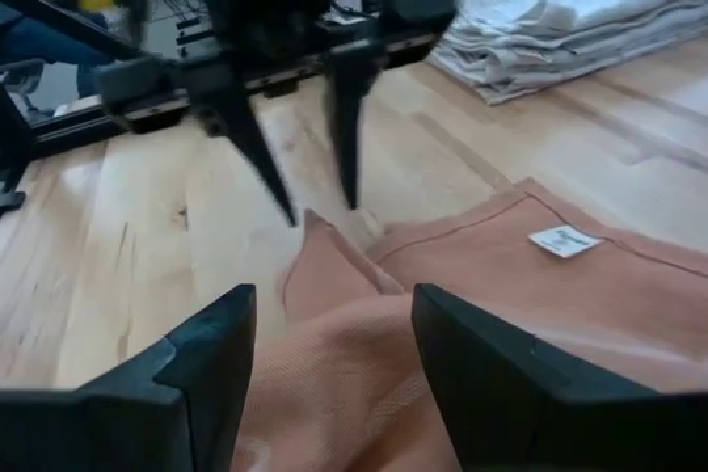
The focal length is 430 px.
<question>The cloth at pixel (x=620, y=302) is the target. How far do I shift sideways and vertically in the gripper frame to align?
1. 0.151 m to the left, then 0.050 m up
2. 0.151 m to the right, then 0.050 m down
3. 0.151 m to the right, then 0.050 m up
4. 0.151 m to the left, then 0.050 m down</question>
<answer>2</answer>
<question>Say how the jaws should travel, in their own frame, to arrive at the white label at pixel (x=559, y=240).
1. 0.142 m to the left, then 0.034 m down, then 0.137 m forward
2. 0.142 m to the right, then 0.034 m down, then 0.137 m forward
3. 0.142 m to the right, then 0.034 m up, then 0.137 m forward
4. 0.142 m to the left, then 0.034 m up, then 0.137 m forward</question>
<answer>2</answer>
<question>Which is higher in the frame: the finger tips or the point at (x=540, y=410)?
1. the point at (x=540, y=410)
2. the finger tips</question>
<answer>2</answer>
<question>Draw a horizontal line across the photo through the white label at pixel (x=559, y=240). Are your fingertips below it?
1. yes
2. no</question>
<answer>1</answer>
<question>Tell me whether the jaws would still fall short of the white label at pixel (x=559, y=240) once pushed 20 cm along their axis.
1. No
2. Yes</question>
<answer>1</answer>
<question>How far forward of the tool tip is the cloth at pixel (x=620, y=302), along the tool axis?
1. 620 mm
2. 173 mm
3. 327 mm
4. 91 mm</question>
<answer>4</answer>
